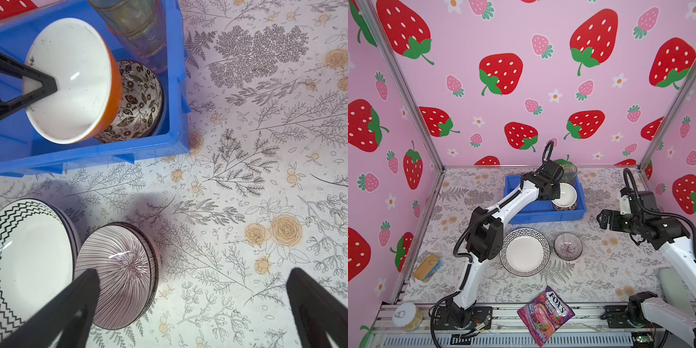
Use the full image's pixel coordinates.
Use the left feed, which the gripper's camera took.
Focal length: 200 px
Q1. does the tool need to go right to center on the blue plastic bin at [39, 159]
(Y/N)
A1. N

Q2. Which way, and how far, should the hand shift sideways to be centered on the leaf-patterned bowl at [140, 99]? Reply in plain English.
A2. Just about 3.2 inches to the left.

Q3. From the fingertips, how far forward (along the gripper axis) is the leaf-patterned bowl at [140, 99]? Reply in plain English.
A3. Around 10.5 inches forward.

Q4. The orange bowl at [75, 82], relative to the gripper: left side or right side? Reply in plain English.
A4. Easy: left.

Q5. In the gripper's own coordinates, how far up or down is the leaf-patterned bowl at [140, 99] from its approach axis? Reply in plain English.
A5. Estimate: 1.6 inches up.

